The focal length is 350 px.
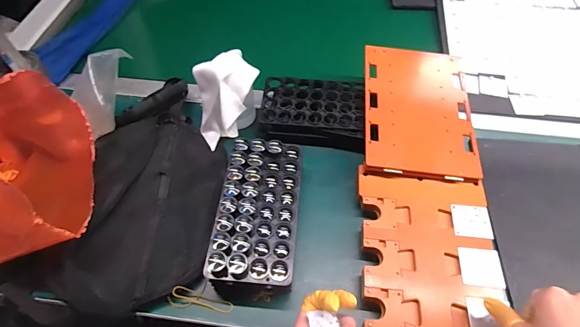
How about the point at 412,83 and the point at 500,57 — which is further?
the point at 500,57

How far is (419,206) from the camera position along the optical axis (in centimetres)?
46.2

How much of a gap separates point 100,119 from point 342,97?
369 millimetres

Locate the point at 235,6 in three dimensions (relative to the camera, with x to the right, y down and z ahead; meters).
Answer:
(-0.141, -0.410, 0.905)

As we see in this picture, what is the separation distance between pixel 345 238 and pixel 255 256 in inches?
5.41

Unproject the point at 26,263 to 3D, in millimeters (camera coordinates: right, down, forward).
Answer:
(-316, 120, 416)

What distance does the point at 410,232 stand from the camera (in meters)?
0.444

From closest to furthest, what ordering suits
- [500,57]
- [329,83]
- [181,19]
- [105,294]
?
[105,294], [329,83], [500,57], [181,19]

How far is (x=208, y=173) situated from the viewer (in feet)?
1.701

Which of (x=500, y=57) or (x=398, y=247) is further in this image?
(x=500, y=57)

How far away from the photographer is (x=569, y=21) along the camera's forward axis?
705 millimetres

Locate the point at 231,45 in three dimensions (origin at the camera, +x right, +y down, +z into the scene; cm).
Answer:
(-16.4, -33.2, 98.3)

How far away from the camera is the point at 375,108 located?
51.9 cm

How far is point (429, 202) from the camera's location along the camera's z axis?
465 millimetres

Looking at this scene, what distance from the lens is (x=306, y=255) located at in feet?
1.524

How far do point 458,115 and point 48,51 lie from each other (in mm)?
737

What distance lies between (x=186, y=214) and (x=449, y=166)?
1.224 ft

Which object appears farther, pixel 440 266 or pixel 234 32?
pixel 234 32

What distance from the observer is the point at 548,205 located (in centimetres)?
49.8

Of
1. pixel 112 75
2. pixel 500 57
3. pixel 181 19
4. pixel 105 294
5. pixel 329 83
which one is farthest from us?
pixel 181 19

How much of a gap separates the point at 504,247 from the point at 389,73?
0.985 ft

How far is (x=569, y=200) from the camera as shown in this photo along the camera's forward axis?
500mm

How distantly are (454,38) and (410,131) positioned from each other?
1.057ft
